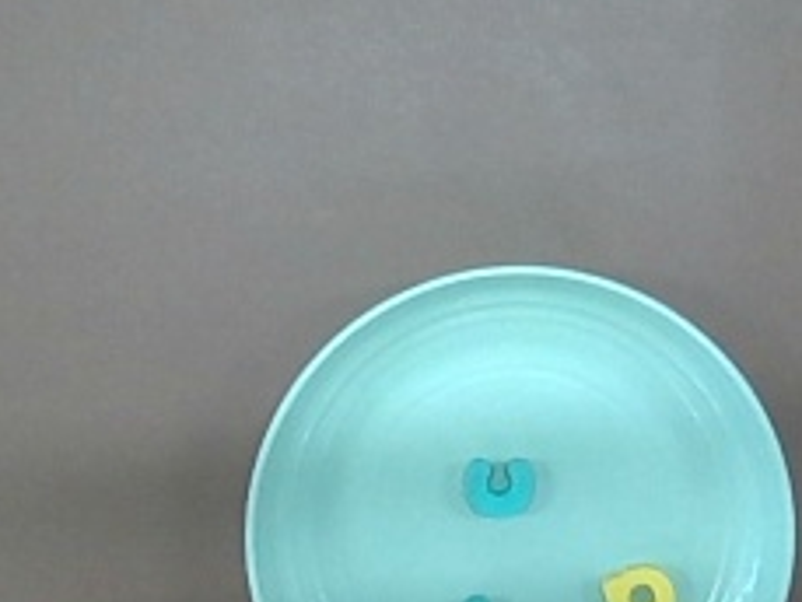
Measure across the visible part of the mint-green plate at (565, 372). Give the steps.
Actual span ≈ 19.6 cm
Edge pixels: (246, 537), (793, 537)
Apparent span = 793 - 246 = 547 px
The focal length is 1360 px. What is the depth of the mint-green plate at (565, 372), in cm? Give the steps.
Depth = focal length × actual span / apparent span = 1360 × 19.6 / 547 = 48.7 cm
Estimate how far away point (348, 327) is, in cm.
50.8
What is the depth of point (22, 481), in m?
0.51
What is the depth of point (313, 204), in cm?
50.5
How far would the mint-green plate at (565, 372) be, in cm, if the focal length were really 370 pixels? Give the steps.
Depth = focal length × actual span / apparent span = 370 × 19.6 / 547 = 13.3 cm
